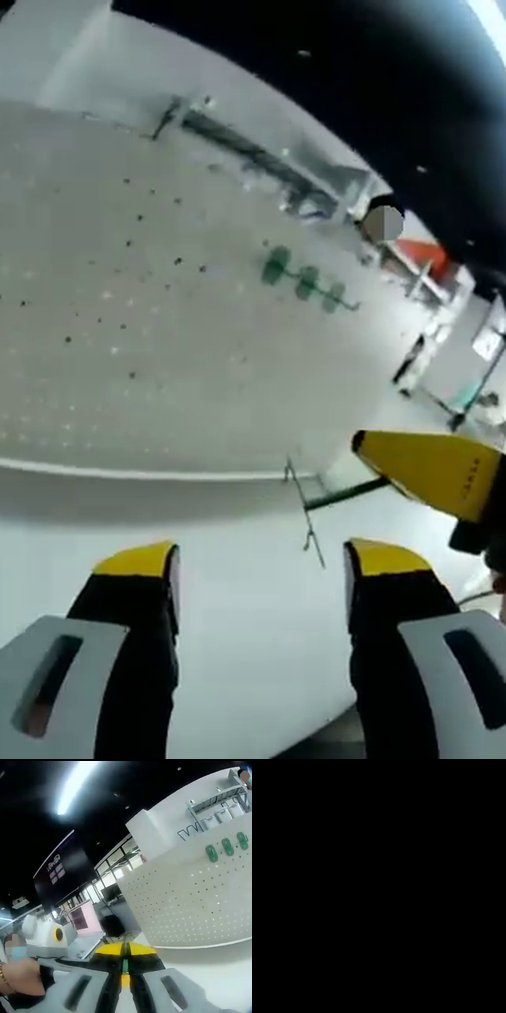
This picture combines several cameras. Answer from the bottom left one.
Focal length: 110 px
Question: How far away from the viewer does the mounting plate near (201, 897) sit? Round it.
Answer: Approximately 0.26 m.

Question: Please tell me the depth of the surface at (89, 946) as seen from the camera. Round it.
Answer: I'd estimate 0.56 m.

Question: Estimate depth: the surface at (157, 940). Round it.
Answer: Roughly 0.44 m.

